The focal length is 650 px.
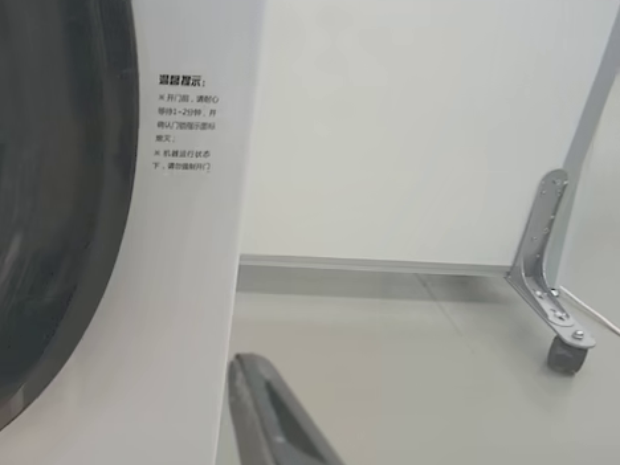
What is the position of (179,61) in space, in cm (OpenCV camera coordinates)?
(-6.1, -8.0, 31.9)

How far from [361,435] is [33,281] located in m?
0.609

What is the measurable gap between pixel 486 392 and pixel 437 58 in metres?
0.453

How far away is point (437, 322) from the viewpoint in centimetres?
114.8

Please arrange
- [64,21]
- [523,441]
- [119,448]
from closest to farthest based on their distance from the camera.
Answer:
[64,21] → [119,448] → [523,441]

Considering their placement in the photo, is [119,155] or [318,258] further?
[318,258]

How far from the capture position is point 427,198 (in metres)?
1.078

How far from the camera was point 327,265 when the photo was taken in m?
1.089

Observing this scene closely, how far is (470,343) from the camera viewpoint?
1094 mm

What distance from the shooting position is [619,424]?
94.5cm

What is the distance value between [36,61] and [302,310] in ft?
2.886

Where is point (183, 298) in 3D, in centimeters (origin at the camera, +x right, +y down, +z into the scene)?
(-6.9, 3.5, 36.7)

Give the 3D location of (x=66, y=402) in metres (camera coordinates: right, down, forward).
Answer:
(-0.146, 0.102, 0.375)

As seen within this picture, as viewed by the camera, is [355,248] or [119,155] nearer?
[119,155]

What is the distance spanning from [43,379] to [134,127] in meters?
0.146

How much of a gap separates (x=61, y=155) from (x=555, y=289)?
1123 mm

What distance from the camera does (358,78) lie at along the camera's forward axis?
97.8 centimetres

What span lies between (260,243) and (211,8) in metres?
0.746

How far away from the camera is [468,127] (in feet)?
3.428

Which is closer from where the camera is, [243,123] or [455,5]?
[243,123]

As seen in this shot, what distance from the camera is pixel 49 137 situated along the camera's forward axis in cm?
29.2

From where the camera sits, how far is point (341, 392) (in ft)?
3.032

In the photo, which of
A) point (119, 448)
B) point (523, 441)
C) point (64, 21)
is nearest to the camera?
point (64, 21)
